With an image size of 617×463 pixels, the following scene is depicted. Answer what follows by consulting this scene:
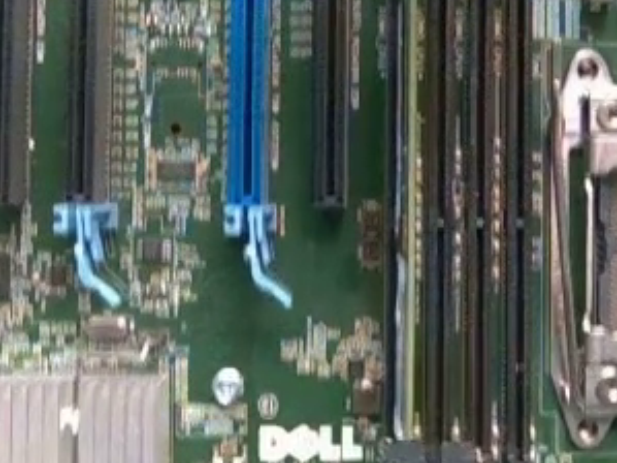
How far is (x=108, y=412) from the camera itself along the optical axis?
212 millimetres

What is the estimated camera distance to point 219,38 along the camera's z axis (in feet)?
0.697

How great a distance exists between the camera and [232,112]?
205mm

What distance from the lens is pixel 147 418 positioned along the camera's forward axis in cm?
21.2

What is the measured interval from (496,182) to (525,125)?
0.017m

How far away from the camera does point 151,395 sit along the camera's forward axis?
21.3 cm

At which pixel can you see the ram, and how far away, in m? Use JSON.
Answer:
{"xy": [413, 178], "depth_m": 0.209}

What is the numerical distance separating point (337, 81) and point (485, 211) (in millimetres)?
51

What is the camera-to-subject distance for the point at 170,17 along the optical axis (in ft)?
0.698

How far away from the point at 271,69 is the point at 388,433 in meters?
0.099

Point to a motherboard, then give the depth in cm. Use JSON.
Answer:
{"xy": [188, 344], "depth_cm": 21.6}

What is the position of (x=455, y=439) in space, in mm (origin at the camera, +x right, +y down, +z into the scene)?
(38, 53, 211)

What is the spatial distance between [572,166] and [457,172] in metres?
0.031

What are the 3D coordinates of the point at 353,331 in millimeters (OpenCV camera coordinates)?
(12, 26, 214)

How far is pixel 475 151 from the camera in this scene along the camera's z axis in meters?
0.208

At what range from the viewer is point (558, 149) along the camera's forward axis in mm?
206
